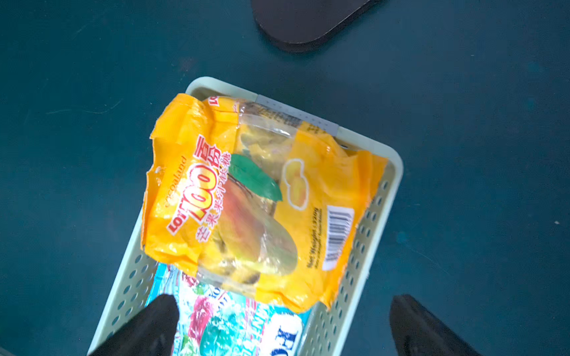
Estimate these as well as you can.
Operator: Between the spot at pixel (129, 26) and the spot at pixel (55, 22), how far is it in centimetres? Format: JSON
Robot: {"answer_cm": 10.9}
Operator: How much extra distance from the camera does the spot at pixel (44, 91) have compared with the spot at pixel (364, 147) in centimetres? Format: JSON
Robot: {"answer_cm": 9.9}
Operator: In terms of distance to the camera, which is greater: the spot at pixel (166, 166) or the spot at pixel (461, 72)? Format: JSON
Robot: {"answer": "spot at pixel (461, 72)"}
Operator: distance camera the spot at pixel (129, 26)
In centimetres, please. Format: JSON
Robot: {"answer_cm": 30.8}
